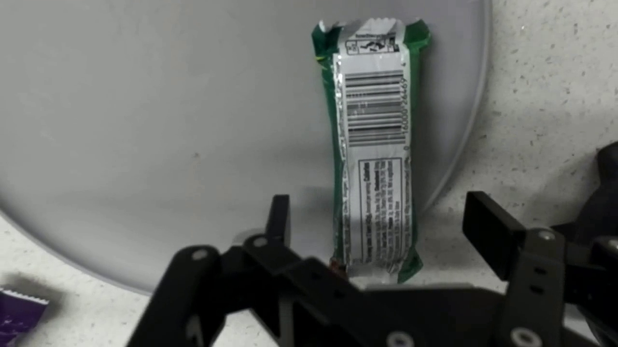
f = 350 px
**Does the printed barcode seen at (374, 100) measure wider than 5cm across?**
No.

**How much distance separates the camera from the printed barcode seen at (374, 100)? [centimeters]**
It's about 15.3cm away.

